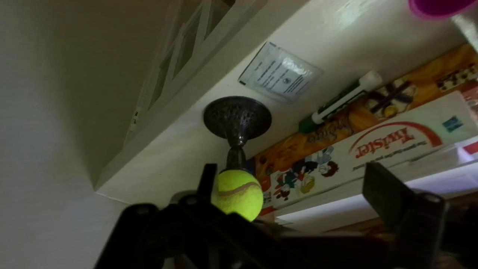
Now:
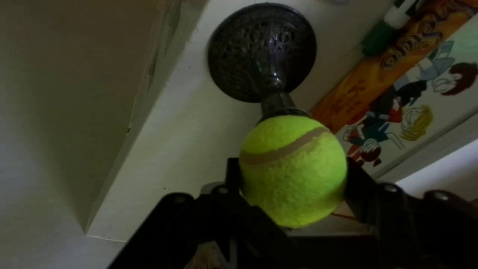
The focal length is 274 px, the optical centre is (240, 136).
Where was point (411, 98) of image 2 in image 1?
[309, 170]
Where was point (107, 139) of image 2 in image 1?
[117, 118]
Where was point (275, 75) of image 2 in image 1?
[240, 138]
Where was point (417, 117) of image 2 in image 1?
[308, 181]
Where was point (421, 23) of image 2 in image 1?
[330, 124]
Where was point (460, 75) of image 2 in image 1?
[330, 167]
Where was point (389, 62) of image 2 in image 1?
[311, 140]
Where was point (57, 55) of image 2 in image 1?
[83, 35]
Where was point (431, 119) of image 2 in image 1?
[313, 185]
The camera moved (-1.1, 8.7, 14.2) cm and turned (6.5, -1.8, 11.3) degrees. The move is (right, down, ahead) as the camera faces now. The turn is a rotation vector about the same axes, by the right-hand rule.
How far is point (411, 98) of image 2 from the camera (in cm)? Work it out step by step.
In image 1: (309, 170)
Lens distortion: small
Corrected for the turn = (309, 170) rotated by (-6.5, 1.8, -11.3) degrees = (328, 187)
Disparity in y = 187 - 98 = 89 px
Pixels from centre = 187 - 136 = 51 px
Depth = (focal length · move down - pixels from centre · move ahead) / disparity = (274 · 8.7 - 51 · 14.2) / 89 = (2383.8 - 724.2) / 89 = 1659.6 / 89 = 18.6 cm
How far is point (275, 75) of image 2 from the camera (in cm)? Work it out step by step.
In image 1: (240, 138)
Lens distortion: small
Corrected for the turn = (240, 138) rotated by (-6.5, 1.8, -11.3) degrees = (252, 168)
Disparity in y = 168 - 75 = 93 px
Pixels from centre = 168 - 136 = 32 px
Depth = (focal length · move down - pixels from centre · move ahead) / disparity = (274 · 8.7 - 32 · 14.2) / 93 = (2383.8 - 454.4) / 93 = 1929.4 / 93 = 20.7 cm
